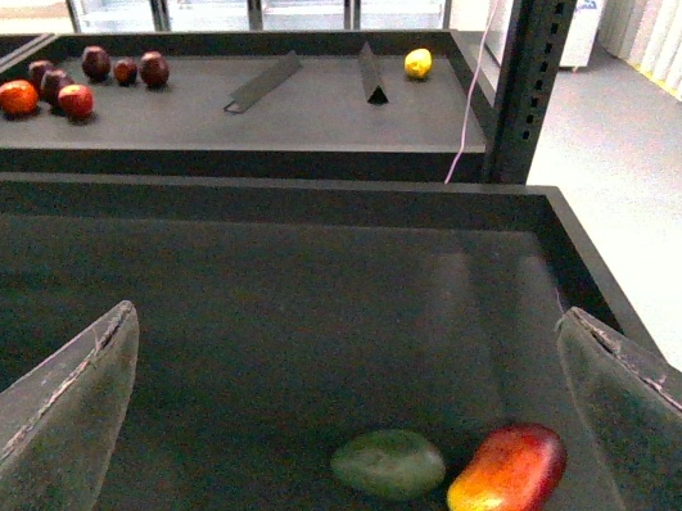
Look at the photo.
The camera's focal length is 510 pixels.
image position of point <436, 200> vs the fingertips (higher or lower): higher
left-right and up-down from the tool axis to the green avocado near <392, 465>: right: 7 centimeters, then down: 35 centimeters
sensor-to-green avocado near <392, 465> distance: 44 centimeters
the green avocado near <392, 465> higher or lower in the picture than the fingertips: lower
